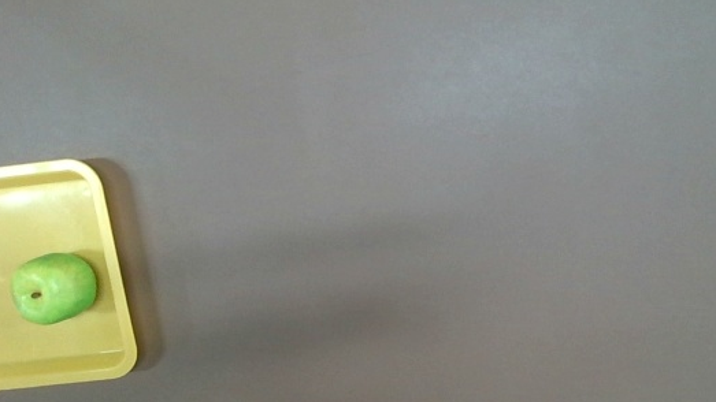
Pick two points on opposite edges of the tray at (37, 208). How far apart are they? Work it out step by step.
True size ≈ 26.4 cm
Edge pixels: (34, 164), (56, 383)
Size in the image = √((56 − 34)² + (383 − 164)²) = 220 px
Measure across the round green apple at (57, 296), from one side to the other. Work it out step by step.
True size ≈ 7.5 cm
Edge pixels: (43, 255), (65, 319)
Size in the image = √((65 − 43)² + (319 − 255)²) = 68 px
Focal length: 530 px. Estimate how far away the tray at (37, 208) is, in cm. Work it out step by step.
Depth = focal length × true size ÷ size in the image = 530 × 26.4 ÷ 220 = 63.6 cm
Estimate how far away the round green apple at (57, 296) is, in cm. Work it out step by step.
Depth = focal length × true size ÷ size in the image = 530 × 7.5 ÷ 68 = 58.5 cm
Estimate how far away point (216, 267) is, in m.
0.64
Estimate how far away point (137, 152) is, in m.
0.61
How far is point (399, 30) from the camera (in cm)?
58.1
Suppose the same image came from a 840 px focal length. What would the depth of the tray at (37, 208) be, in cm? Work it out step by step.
Depth = focal length × true size ÷ size in the image = 840 × 26.4 ÷ 220 = 100.8 cm
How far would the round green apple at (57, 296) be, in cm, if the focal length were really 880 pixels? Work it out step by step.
Depth = focal length × true size ÷ size in the image = 880 × 7.5 ÷ 68 = 97.1 cm
